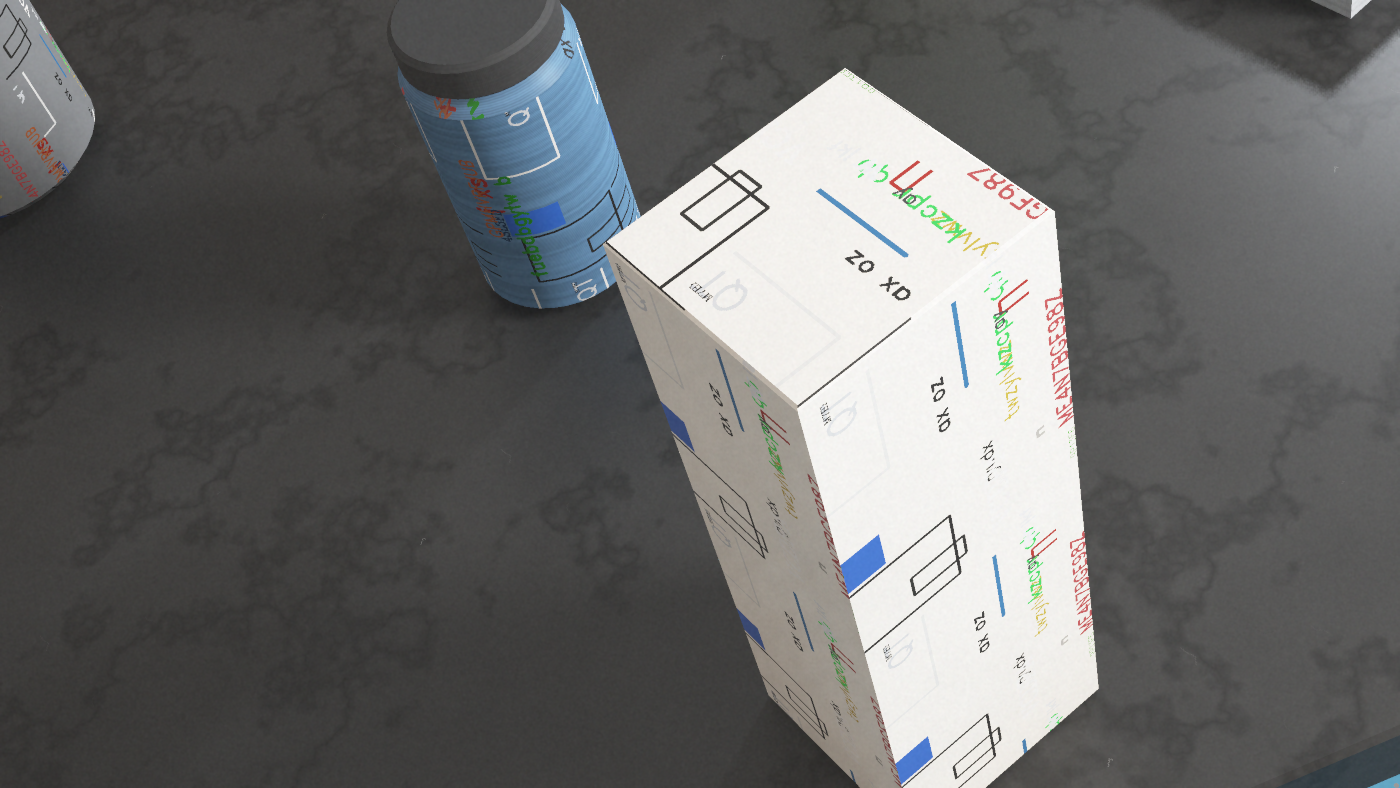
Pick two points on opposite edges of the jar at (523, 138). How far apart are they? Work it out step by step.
Real span ≈ 5.9 cm
Opposite edges: (437, 168), (604, 112)
Apparent span = √((604 - 437)² + (168 - 112)²) = 176 px
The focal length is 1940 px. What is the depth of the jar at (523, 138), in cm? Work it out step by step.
Depth = focal length × real span / apparent span = 1940 × 5.9 / 176 = 65.0 cm
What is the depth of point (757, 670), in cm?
59.1
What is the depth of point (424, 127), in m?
0.64
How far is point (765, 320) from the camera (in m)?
0.40
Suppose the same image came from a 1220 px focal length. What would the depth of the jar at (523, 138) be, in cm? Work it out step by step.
Depth = focal length × real span / apparent span = 1220 × 5.9 / 176 = 40.9 cm
